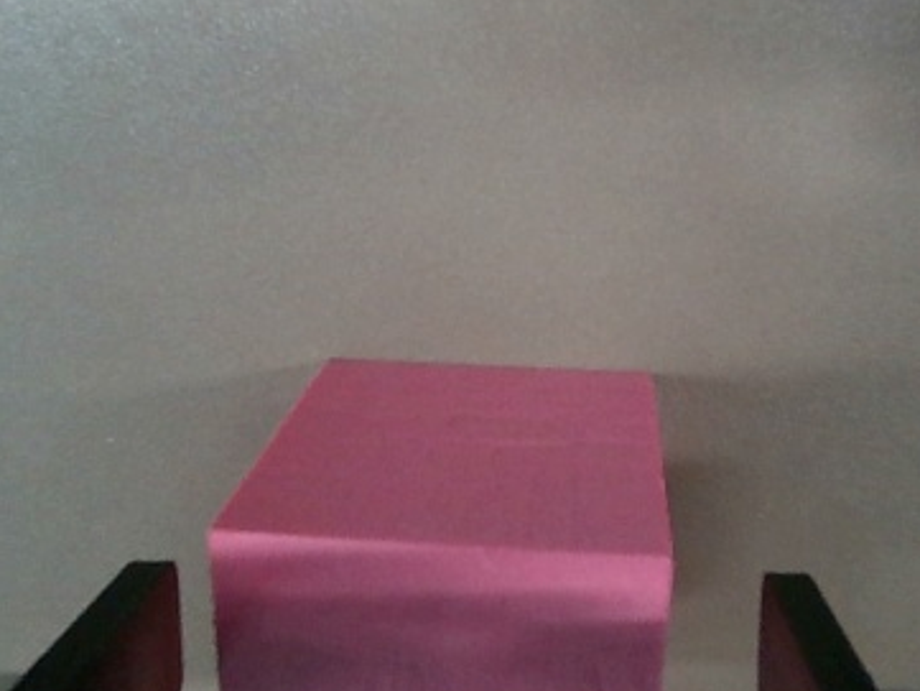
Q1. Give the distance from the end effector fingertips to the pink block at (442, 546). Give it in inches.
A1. approximately 1.8in

